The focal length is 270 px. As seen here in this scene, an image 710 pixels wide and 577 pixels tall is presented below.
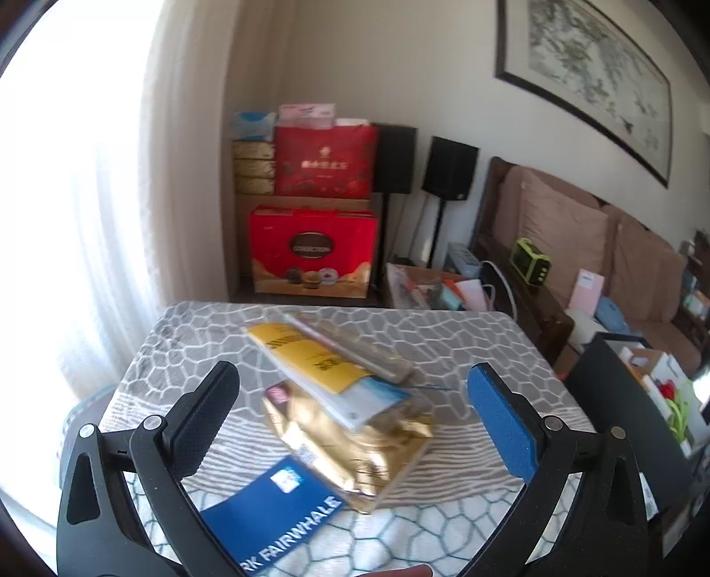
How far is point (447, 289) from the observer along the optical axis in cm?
80.7

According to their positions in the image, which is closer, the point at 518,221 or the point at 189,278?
the point at 189,278

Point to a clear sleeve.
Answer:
[355, 351]

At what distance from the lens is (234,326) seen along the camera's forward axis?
1.189ft

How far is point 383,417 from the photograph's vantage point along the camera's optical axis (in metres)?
0.204

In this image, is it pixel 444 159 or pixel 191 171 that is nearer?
pixel 191 171

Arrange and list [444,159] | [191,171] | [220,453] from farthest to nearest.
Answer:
[444,159] > [191,171] > [220,453]

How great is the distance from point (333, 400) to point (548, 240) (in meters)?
1.005

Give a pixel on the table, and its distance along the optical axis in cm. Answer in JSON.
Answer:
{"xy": [466, 337], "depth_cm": 39.3}

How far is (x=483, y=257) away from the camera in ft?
3.205

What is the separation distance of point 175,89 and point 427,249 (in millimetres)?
1079

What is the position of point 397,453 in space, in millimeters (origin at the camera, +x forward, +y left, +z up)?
(176, -33, -125)

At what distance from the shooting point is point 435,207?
1073 mm

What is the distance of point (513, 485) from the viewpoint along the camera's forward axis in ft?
0.593

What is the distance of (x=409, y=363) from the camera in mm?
335

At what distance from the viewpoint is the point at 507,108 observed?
0.889m

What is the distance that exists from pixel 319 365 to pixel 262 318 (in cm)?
17.3

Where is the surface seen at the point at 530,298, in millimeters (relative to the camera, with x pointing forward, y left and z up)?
(599, -455, -33)

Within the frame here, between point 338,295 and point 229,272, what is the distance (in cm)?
31.3
